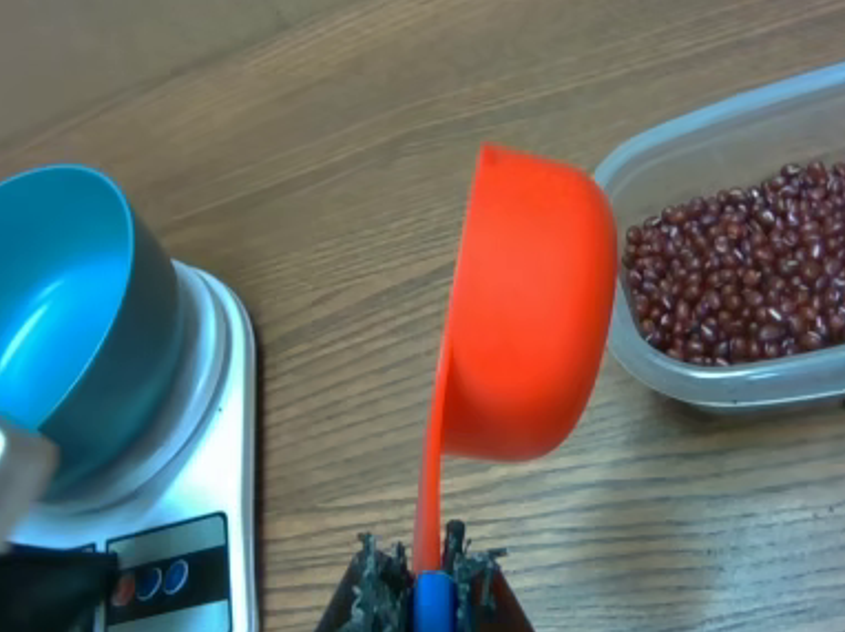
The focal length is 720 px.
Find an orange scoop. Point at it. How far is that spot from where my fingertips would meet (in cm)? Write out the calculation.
Where the fingertips would meet: pixel (446, 591), depth ≈ 9.5 cm
Orange scoop: pixel (534, 275), depth ≈ 12.0 cm
Ahead = object depth - fingertip depth = 12.0 - 9.5 = 2.5 cm
Right of the fingertips ≈ 1.5 cm
Down from the fingertips ≈ -4.4 cm
Total distance = √(ahead² + right² + down²) = √(2.5² + 1.5² + (-4.4)²) = 5.3 cm
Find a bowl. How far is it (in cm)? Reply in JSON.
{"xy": [23, 321], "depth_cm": 39.8}
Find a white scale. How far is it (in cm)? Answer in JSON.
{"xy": [160, 511], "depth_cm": 33.7}
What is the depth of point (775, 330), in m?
0.253
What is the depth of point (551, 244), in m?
0.122
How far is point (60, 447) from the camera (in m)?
0.292
